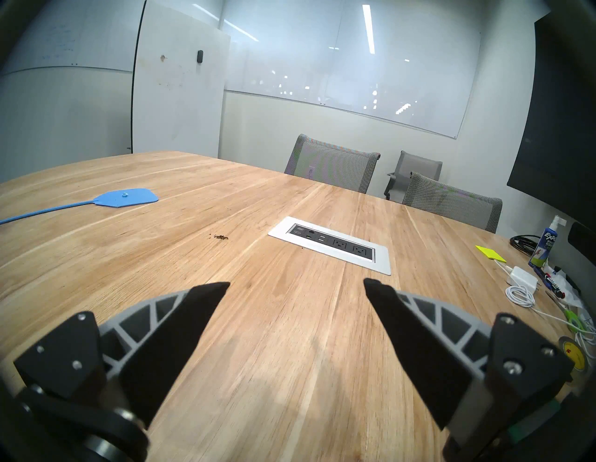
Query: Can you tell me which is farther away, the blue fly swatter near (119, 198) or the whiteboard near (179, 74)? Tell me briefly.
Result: The whiteboard sits farther back.
